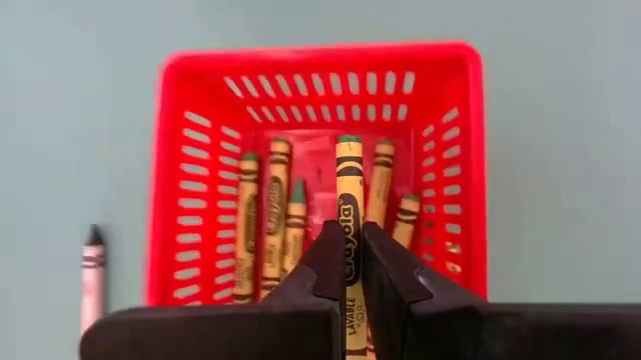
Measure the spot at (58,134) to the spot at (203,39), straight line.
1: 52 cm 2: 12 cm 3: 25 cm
2: 12 cm

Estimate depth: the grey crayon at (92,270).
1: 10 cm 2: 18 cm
2: 18 cm

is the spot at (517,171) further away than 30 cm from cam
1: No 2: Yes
1: No

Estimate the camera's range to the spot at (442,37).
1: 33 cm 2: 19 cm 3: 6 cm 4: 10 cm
2: 19 cm

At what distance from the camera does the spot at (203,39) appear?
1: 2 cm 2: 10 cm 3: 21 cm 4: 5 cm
3: 21 cm

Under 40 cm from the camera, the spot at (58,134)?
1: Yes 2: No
1: Yes

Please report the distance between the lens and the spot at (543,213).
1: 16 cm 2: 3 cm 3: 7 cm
1: 16 cm

